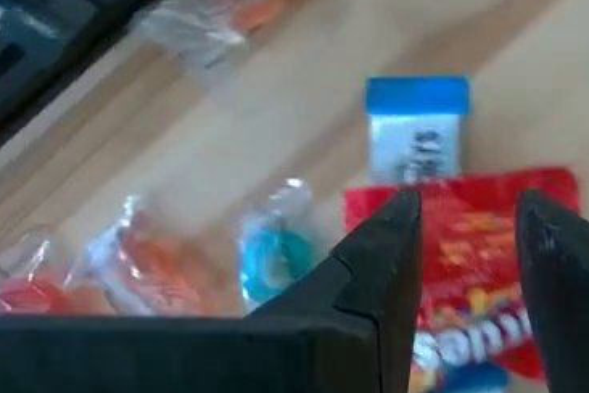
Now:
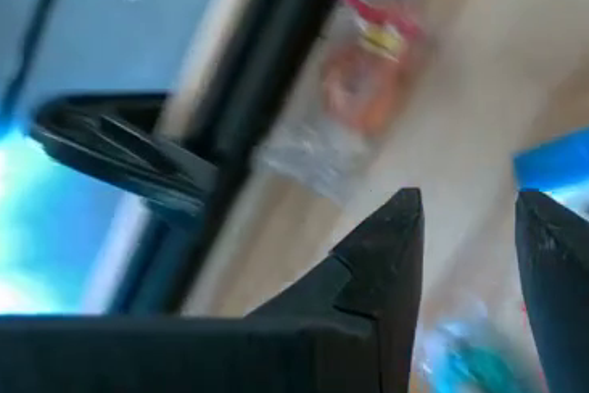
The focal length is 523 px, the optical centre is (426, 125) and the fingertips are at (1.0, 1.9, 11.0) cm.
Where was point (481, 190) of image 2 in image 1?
[336, 101]
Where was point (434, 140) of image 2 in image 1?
[307, 52]
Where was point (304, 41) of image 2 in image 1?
out of view
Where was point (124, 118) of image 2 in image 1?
out of view
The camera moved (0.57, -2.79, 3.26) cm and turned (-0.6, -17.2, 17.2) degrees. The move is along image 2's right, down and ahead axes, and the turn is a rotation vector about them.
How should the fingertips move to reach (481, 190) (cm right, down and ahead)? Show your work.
In image 1: (336, 101)
Lens distortion: small
Corrected for the turn = (336, 101) rotated by (0.6, 17.2, -17.2) degrees = (488, 100)
Shift in y = 100 - 190 = -90 px
Pixels from centre = 100 - 125 = -25 px
Depth = (focal length * move down - pixels from centre * move ahead) / shift = (523 * (-2.79) - (-25) * 3.26) / (-90) = (-1459.17 - (-81.5)) / (-90) = -1377.67 / (-90) = 15.3 cm
Right of the camera = (x - centre x) * depth / focal length = (481 - 426) * 15.3 / 523 = 1.6 cm
Down from the camera = (y - centre y) * depth / focal length = (190 - 125) * 15.3 / 523 = 1.9 cm
From the fingertips = (right, down, depth) - fingertips = (1.6, 1.9, 15.3) - (1.0, 1.9, 11.0) = (0.6, 0.0, 4.3) cm
Between the fingers? no
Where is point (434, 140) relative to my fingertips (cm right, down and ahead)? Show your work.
In image 1: (307, 52)
Lens distortion: small
Corrected for the turn = (307, 52) rotated by (0.6, 17.2, -17.2) degrees = (447, 63)
Shift in y = 63 - 140 = -77 px
Pixels from centre = 63 - 125 = -62 px
Depth = (focal length * move down - pixels from centre * move ahead) / shift = (523 * (-2.79) - (-62) * 3.26) / (-77) = (-1459.17 - (-202.12)) / (-77) = -1257.05 / (-77) = 16.3 cm
Right of the camera = (x - centre x) * depth / focal length = (434 - 426) * 16.3 / 523 = 0.2 cm
Down from the camera = (y - centre y) * depth / focal length = (140 - 125) * 16.3 / 523 = 0.5 cm
From the fingertips = (right, down, depth) - fingertips = (0.2, 0.5, 16.3) - (1.0, 1.9, 11.0) = (-0.8, -1.4, 5.3) cm
Between the fingers? no
